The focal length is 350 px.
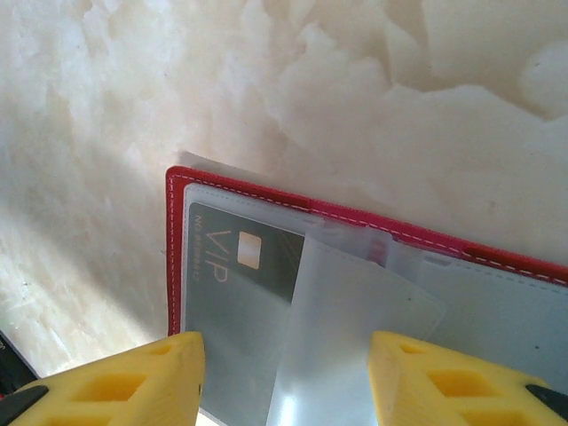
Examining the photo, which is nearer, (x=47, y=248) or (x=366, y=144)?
(x=366, y=144)

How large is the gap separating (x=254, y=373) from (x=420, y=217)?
7.7 cm

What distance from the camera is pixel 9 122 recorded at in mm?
201

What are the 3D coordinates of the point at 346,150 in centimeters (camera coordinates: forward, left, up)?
(9.7, -1.7, 1.8)

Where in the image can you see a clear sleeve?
(355, 311)

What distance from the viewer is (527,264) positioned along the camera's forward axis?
0.078 m

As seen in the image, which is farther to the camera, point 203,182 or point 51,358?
point 51,358

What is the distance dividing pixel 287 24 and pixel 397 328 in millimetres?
89

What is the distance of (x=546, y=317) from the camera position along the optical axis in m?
0.077

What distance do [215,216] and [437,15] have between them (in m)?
0.083

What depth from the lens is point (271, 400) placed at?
0.118m

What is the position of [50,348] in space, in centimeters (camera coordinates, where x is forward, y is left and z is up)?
(24.2, 16.4, -9.2)

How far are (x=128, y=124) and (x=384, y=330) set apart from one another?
12.5cm

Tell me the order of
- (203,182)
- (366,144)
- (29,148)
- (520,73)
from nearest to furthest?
1. (520,73)
2. (366,144)
3. (203,182)
4. (29,148)

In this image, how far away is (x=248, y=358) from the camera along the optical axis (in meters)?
0.120

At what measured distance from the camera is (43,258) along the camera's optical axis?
21.6 cm

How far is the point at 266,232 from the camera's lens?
0.107 m

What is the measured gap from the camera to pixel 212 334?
0.129m
